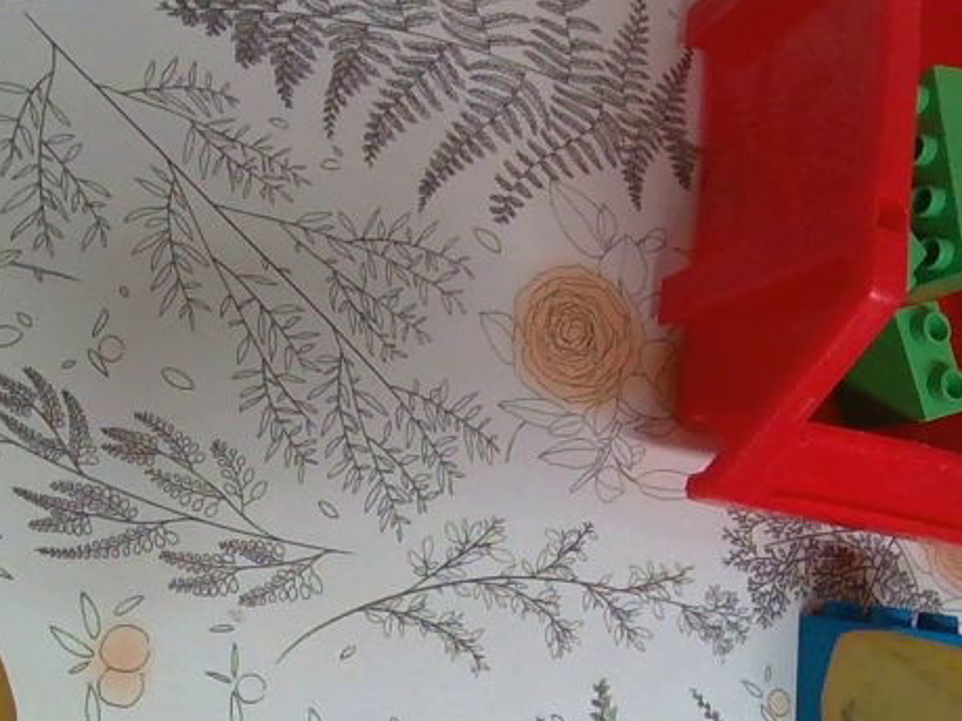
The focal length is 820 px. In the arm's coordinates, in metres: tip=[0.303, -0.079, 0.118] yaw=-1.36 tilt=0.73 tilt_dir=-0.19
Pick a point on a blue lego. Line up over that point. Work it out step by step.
Blue lego: pixel (820, 621)
Where the gripper would land: (270, 620)
Gap right in the image ≈ 0.151 m
Gap up in the image ≈ -0.006 m
Image right, in the arm's axes = (cos(yaw), sin(yaw)) = (cos(-1.36), sin(-1.36)) = (0.209, -0.978)
Image up, in the arm's axes = (-sin(yaw), cos(yaw)) = (0.978, 0.209)
Move = gap right × image right + gap up × image up = 0.151 × (0.209, -0.978) + (-0.006) × (0.978, 0.209) = (0.026, -0.149) m
Target = tip + move = (0.303, -0.079) + (0.026, -0.149) = (0.329, -0.228) m
Length of the move = √(0.026² + (-0.149)²) = 0.151 m
Lined up already (within 0.02 m)? 0.151 ≥ 0.02, so no
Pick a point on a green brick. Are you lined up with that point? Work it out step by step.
Green brick: pixel (960, 219)
Where the gripper would land: (270, 620)
Gap right in the image ≈ 0.188 m
Gap up in the image ≈ 0.105 m
Image right, in the arm's axes = (cos(yaw), sin(yaw)) = (cos(-1.36), sin(-1.36)) = (0.209, -0.978)
Image up, in the arm's axes = (-sin(yaw), cos(yaw)) = (0.978, 0.209)
Move = gap right × image right + gap up × image up = 0.188 × (0.209, -0.978) + 0.105 × (0.978, 0.209) = (0.142, -0.162) m
Target = tip + move = (0.303, -0.079) + (0.142, -0.162) = (0.445, -0.241) m
Length of the move = √(0.142² + (-0.162)²) = 0.215 m
Lined up (within 0.02 m)? 0.215 ≥ 0.02, so no
